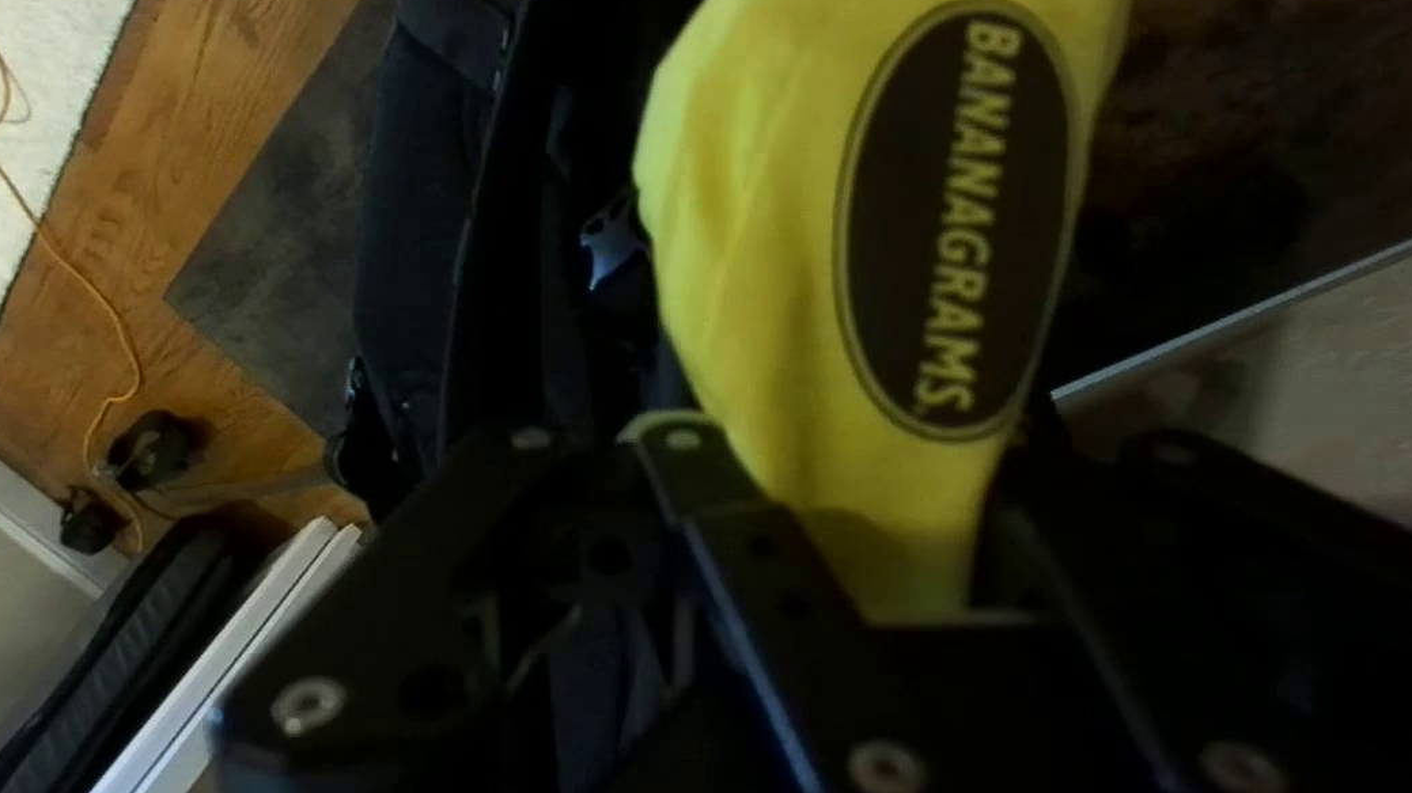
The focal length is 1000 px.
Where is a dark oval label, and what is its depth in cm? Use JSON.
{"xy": [960, 151], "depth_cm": 11.3}
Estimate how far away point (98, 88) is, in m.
1.854
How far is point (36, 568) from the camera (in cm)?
296.2
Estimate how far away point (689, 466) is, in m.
0.119
